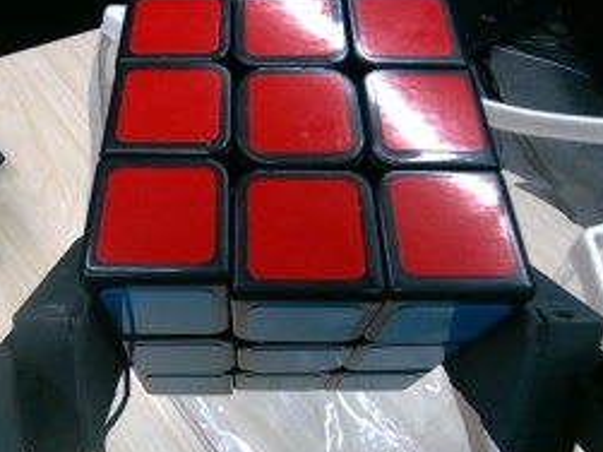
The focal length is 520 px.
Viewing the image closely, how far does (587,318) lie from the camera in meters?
0.07

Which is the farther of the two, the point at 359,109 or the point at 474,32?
the point at 474,32

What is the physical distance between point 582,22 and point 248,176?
2051mm

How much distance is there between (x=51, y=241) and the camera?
1.215 feet

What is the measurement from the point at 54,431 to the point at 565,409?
2.73 inches

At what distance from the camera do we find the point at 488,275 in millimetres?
73

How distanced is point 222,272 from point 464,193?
3.7 centimetres

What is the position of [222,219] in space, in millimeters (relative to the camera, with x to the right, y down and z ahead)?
(-11, -1, 71)

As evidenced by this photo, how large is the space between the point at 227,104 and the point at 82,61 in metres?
0.50

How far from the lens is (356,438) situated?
325 mm

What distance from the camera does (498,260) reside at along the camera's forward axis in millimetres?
74

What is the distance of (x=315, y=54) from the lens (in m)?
0.09

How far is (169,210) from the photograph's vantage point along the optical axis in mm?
71

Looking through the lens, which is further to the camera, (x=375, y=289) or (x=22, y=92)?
(x=22, y=92)

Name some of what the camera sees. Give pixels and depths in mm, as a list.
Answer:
- cube (303, 179): 76 mm

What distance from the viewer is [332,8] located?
0.306ft

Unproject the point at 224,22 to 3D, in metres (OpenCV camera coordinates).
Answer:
(-0.013, -0.035, 0.089)

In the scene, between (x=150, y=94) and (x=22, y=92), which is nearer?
(x=150, y=94)
